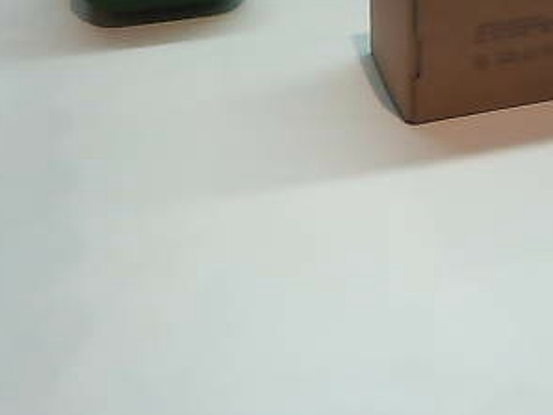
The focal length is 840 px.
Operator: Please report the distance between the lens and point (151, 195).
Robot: 34.0 cm
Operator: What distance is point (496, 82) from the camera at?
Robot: 35.4 cm
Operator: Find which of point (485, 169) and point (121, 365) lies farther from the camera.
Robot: point (485, 169)
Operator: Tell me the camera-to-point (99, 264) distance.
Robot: 31.3 cm
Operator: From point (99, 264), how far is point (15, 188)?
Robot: 6.1 cm
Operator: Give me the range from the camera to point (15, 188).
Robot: 35.0 cm
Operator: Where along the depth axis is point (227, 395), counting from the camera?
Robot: 26.5 cm
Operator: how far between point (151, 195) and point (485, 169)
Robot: 13.4 cm
